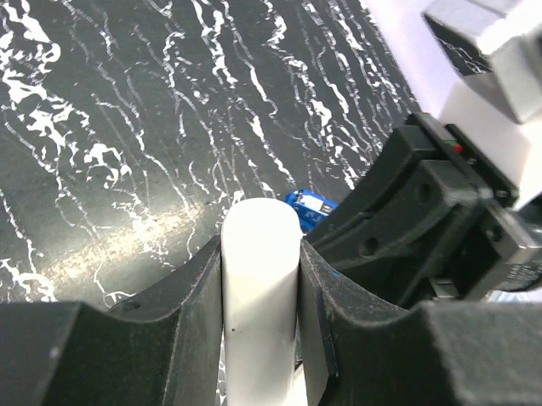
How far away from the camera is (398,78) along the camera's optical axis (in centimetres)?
64.0

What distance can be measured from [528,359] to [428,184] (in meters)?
0.10

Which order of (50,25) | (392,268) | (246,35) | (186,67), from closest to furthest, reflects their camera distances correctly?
(392,268)
(50,25)
(186,67)
(246,35)

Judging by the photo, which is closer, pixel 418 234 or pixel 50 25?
pixel 418 234

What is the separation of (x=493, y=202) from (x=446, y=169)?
0.067ft

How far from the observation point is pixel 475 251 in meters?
0.13

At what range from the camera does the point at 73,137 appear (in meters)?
0.31

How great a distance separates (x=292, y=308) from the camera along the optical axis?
0.405 ft

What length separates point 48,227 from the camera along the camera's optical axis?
0.28m

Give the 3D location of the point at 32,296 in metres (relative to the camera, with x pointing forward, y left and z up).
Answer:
(0.265, 0.194, -0.076)

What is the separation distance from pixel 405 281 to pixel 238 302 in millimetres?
80

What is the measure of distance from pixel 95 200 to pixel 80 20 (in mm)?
198

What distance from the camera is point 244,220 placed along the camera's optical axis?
114 millimetres

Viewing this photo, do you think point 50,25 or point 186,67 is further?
point 186,67

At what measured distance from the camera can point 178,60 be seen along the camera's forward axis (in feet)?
1.30

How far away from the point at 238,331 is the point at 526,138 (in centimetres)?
12.4

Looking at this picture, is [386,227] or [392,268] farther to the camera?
[392,268]

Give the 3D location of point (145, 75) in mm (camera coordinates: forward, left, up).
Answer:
(369, 140, 143)

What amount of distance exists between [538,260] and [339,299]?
87 millimetres

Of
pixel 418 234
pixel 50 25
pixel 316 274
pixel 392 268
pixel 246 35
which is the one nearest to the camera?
pixel 316 274

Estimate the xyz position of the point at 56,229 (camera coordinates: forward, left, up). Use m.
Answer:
(0.285, 0.187, -0.023)

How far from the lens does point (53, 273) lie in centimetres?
27.6

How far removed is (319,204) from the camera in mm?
398
